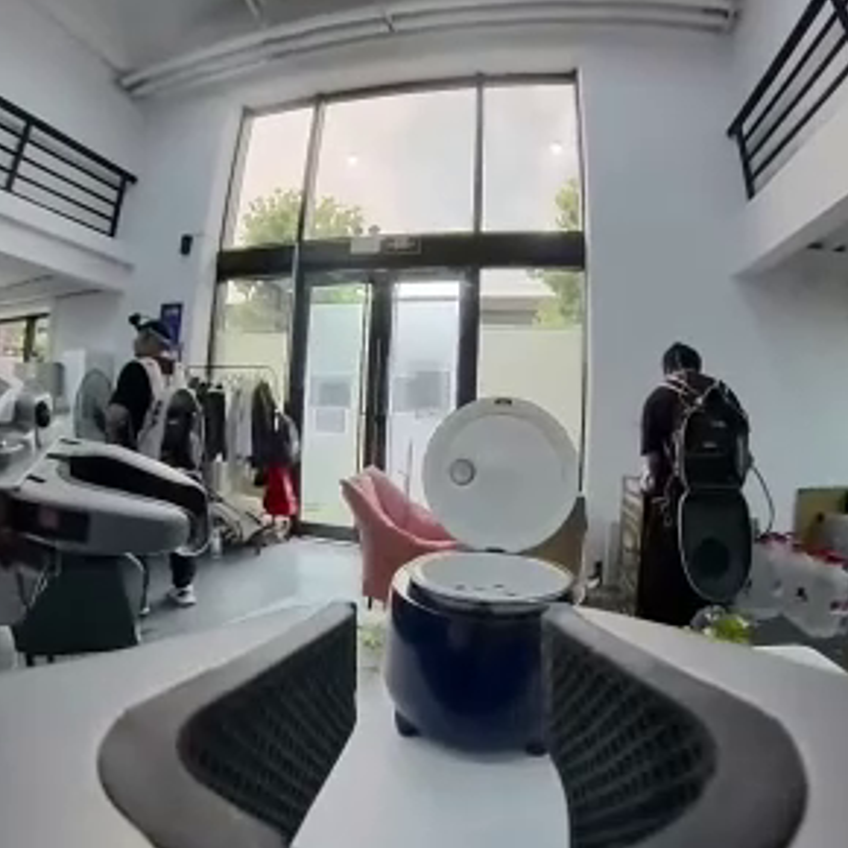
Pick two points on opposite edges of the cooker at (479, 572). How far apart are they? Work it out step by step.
True span ≈ 23.2 cm
Edges: (413, 562), (568, 587)
Span in the image = √((568 - 413)² + (587 - 562)²) = 157 px
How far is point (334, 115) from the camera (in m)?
4.15
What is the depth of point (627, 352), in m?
3.22
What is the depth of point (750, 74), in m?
2.78
